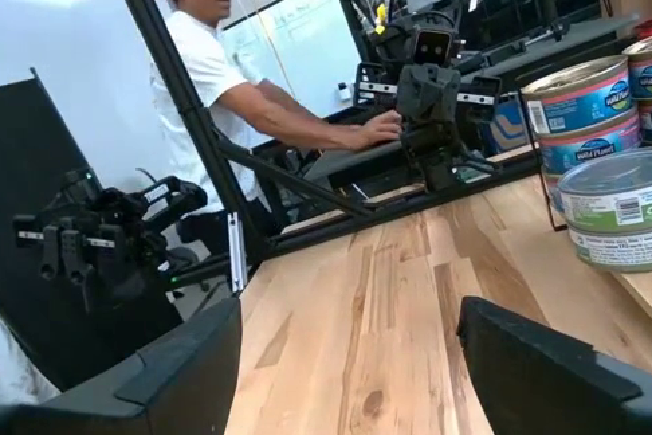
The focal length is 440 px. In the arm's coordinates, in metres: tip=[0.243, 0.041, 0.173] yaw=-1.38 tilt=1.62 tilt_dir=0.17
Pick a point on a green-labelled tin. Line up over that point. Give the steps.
Green-labelled tin: pixel (631, 191)
Where the gripper would land: below the image
Offset right in the image ≈ 0.188 m
Offset up in the image ≈ 0.193 m
Image right, in the arm's axes = (cos(yaw), sin(yaw)) = (cos(-1.38), sin(-1.38)) = (0.190, -0.982)
Image up, in the arm's axes = (-sin(yaw), cos(yaw)) = (0.982, 0.190)
Move = offset right × image right + offset up × image up = 0.188 × (0.190, -0.982) + 0.193 × (0.982, 0.190) = (0.225, -0.148) m
New position = tip + move = (0.243, 0.041) + (0.225, -0.148) = (0.468, -0.107) m
Length of the move = √(0.225² + (-0.148)²) = 0.269 m
Already lined up (within 0.02 m)? 0.269 ≥ 0.02, so no
